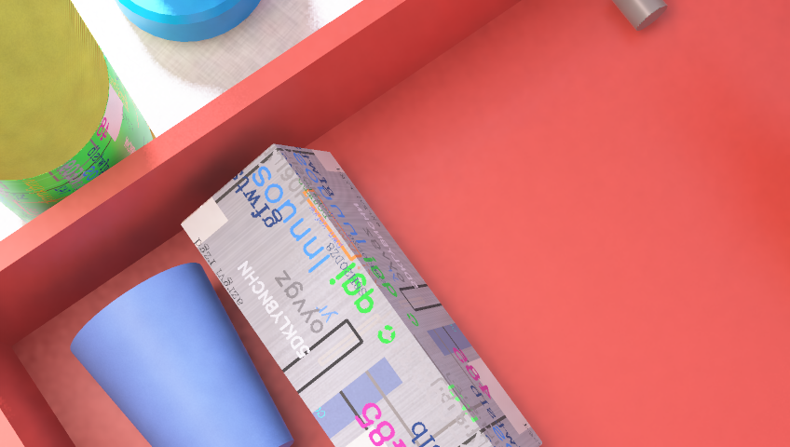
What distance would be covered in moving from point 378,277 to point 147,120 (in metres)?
0.199

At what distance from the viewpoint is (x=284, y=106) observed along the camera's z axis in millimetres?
670

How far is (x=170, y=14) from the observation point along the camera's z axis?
738 millimetres

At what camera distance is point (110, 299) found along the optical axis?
732 millimetres

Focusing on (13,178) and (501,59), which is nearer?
(13,178)

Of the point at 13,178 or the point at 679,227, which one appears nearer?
the point at 13,178

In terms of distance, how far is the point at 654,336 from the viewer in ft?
2.382

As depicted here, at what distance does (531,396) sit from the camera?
0.718 meters

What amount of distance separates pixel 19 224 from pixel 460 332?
26.4 cm

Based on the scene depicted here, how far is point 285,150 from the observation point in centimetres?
66.0

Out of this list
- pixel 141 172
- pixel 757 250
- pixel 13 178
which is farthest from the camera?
pixel 757 250

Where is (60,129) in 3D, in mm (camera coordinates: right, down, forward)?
(-146, -41, 561)

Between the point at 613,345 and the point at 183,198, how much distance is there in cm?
25.2

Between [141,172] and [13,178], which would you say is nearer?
[13,178]

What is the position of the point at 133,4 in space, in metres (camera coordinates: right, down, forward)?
(-0.150, -0.126, 0.740)

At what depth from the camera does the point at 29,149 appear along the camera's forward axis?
1.830 feet

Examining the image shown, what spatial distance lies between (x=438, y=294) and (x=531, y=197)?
0.079 metres

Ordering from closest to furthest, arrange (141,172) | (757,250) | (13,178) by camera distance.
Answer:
1. (13,178)
2. (141,172)
3. (757,250)

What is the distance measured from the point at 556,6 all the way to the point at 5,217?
34.7cm

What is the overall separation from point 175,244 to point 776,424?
352 millimetres

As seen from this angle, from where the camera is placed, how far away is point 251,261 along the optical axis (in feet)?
2.151

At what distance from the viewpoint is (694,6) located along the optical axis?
77.2 cm

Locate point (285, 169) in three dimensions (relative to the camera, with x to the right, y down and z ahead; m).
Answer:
(-0.055, -0.027, 0.650)
